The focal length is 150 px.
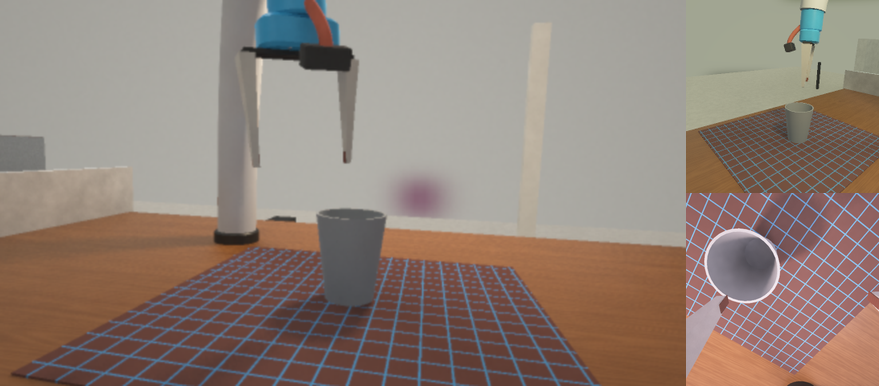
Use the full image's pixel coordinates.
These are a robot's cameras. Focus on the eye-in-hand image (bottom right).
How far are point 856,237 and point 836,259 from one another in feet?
0.155

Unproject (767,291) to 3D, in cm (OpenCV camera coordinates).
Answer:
(-1.9, 0.2, 17.9)

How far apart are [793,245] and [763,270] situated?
0.227ft

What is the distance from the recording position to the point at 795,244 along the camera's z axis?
25.4cm

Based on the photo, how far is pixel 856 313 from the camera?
301mm

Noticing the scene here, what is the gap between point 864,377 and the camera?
37.1 centimetres

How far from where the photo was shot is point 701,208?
238 mm

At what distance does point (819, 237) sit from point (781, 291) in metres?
0.122

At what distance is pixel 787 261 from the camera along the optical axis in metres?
0.266

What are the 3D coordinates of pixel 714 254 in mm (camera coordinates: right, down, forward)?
(-82, -43, 173)

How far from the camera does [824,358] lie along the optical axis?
35.4cm

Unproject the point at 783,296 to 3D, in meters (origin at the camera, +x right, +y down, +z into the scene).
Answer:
(0.003, 0.013, 0.294)

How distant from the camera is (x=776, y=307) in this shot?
0.305 metres

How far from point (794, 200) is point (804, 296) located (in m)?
0.170

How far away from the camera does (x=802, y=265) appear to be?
0.268 m

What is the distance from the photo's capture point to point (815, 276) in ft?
0.900

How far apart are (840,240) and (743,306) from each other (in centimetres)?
22.6
